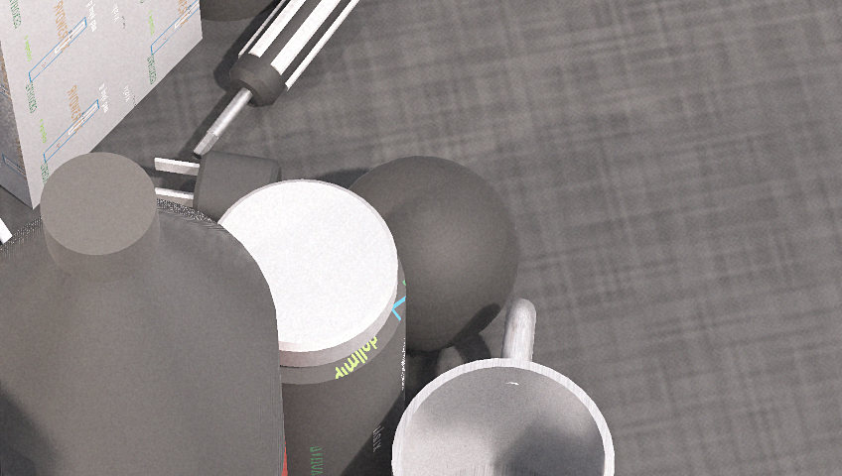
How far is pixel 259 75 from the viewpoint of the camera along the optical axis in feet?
4.103

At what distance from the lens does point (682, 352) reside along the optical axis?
1.224 meters

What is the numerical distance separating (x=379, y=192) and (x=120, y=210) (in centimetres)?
29.0

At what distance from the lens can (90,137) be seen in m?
1.251

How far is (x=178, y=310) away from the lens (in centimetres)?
92.7

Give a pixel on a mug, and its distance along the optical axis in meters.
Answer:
(503, 417), 1.165 meters

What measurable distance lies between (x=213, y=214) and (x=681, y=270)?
0.548ft

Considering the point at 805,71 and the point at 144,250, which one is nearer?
the point at 144,250

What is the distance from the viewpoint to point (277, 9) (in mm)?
1270

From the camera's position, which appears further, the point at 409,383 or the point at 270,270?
the point at 409,383

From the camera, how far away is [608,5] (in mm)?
1289

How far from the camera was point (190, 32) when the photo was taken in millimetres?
1267

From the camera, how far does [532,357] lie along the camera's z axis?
122.3 centimetres

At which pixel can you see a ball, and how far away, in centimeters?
(445, 246), 117.1 centimeters

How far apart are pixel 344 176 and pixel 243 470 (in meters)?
0.288

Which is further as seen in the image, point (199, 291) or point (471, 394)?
point (471, 394)

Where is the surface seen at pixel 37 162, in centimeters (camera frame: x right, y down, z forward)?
(-13.4, -2.7, 122.5)

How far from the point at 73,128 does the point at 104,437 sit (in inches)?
12.22

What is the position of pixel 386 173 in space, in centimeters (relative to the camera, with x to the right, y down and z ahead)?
(-1.2, -2.2, 118.8)
